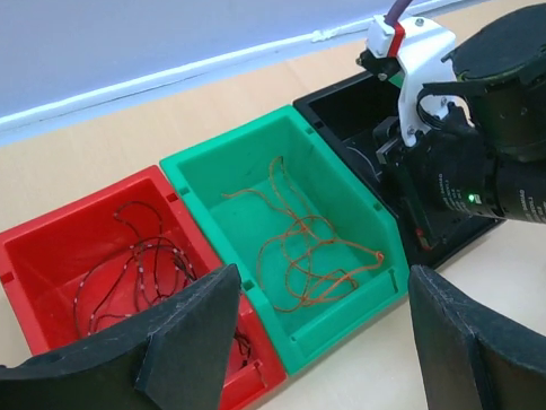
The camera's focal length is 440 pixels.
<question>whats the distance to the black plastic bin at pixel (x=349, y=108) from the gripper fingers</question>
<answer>11.4 in.</answer>
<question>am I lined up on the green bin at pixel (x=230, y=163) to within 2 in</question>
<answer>no</answer>
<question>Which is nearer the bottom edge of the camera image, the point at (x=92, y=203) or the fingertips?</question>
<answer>The fingertips are nearer the bottom of the camera image than the point at (x=92, y=203).</answer>
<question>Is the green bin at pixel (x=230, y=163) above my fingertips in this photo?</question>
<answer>Yes.</answer>
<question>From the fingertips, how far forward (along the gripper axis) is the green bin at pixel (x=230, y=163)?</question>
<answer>Estimated 7.6 in.</answer>
